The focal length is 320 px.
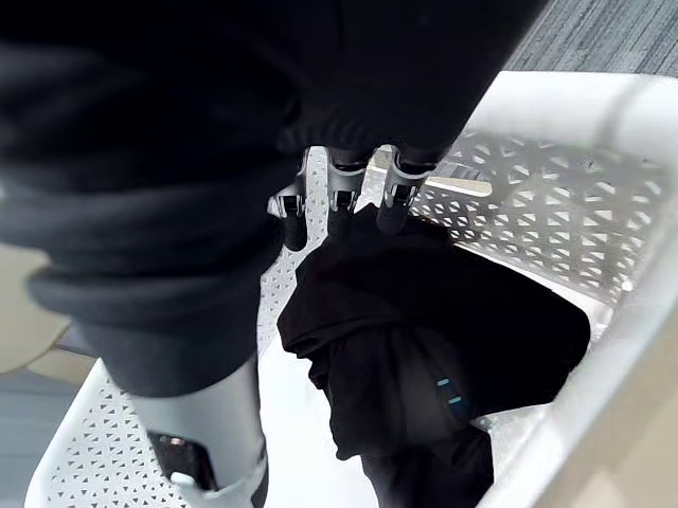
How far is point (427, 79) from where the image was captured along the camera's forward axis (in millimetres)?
59

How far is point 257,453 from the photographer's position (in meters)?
0.080

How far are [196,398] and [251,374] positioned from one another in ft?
0.042

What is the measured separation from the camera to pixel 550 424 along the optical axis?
104mm

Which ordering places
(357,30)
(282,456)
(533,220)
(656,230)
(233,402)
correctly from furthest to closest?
(282,456) → (533,220) → (656,230) → (233,402) → (357,30)

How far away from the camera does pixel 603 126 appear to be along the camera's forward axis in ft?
0.391

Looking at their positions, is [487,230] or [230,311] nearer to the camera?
[230,311]

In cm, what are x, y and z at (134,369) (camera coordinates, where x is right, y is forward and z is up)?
(-3.7, 6.0, -1.9)

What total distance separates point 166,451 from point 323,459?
253 millimetres

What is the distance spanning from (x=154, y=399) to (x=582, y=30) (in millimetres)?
992

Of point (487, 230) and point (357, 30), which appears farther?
point (487, 230)

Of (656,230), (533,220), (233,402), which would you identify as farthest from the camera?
(533,220)

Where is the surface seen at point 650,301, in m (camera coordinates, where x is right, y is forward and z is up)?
(0.102, 0.100, -0.011)

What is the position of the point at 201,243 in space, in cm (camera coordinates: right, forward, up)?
(-2.1, 5.2, 0.4)

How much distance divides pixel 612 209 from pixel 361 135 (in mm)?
146

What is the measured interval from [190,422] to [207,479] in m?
0.016

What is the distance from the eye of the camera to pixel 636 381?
16.6cm

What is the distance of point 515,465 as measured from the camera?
0.371 ft

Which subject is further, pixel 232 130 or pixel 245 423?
pixel 245 423

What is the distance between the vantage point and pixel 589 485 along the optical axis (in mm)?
166

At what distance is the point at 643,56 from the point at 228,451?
2.993 ft

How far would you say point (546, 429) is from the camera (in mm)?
110

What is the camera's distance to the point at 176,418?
0.215 feet
